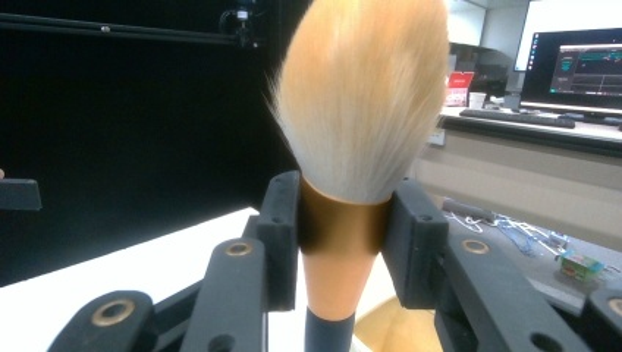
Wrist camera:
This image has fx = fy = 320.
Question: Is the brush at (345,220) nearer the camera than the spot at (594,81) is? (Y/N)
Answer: Y

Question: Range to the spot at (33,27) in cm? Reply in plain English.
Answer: The camera's distance to the spot at (33,27) comes out to 89.9cm.

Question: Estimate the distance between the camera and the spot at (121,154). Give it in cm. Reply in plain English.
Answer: The spot at (121,154) sits 114.3cm from the camera.

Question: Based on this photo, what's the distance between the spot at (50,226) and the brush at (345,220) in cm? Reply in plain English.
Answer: The Euclidean distance from the spot at (50,226) to the brush at (345,220) measures 130.5cm.

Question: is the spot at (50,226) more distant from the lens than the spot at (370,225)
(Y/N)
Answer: Y

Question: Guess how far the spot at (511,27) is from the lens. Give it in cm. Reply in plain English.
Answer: In this image, the depth of the spot at (511,27) is roughly 355.8cm.

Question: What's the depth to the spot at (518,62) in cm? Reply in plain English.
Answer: The range from the camera to the spot at (518,62) is 359.2cm.

